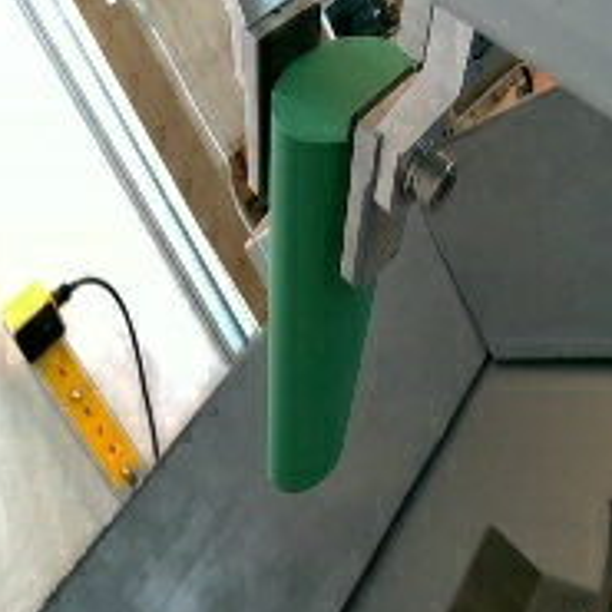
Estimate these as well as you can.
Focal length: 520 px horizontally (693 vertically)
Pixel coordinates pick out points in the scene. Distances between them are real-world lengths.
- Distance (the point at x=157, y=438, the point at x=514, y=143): 0.470 metres
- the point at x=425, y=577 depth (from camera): 0.424 metres
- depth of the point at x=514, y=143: 0.556 metres
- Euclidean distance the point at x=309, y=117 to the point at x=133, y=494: 0.448 metres
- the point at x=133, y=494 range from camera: 0.500 metres
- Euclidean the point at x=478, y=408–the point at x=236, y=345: 0.284 metres
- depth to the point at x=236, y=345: 0.635 metres
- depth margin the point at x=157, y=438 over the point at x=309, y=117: 0.483 metres
